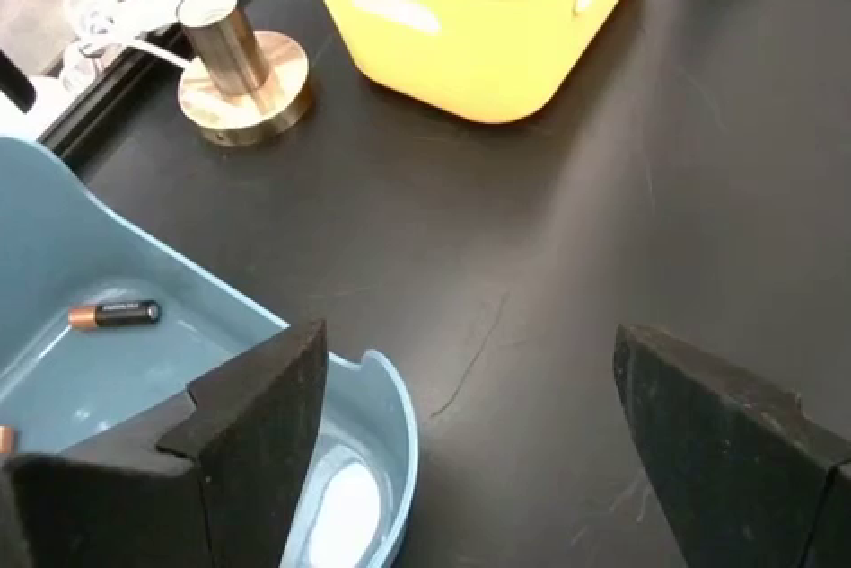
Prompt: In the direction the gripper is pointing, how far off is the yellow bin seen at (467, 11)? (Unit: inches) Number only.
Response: 10.5

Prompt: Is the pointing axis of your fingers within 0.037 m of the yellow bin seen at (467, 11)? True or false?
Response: False

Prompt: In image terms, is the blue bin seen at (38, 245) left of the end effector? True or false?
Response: True

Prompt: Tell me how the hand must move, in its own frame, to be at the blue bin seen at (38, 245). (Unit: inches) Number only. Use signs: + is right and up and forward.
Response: -9.1, -2.2, 8.5

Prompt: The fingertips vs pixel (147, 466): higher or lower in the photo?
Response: Higher

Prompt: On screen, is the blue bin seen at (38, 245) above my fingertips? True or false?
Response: True

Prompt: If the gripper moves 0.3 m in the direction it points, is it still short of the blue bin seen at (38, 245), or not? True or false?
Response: False

